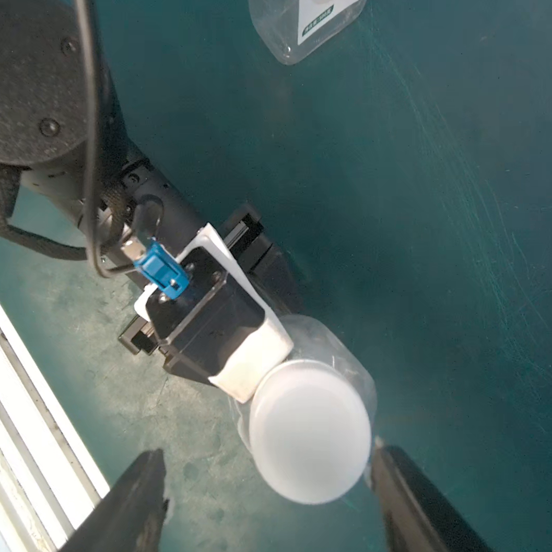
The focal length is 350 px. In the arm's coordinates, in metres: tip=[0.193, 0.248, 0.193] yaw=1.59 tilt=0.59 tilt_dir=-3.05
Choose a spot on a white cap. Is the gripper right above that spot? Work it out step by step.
White cap: at (309, 421)
Where the gripper would land: (268, 443)
Error right in the picture: about 0.014 m
Error up in the picture: about 0.007 m
Picture right, in the arm's axes = (cos(yaw), sin(yaw)) = (cos(1.59), sin(1.59)) = (-0.019, 1.000)
Picture up, in the arm's axes = (-sin(yaw), cos(yaw)) = (-1.000, -0.019)
Move = error right * picture right + error up * picture up = 0.014 * (-0.019, 1.000) + 0.007 * (-1.000, -0.019) = (-0.007, 0.014) m
Goal = tip + move = (0.193, 0.248) + (-0.007, 0.014) = (0.186, 0.262) m
Distance to move = sqrt((-0.007)^2 + 0.014^2) = 0.016 m
Lined up (within 0.02 m)? 0.016 < 0.02, so yes
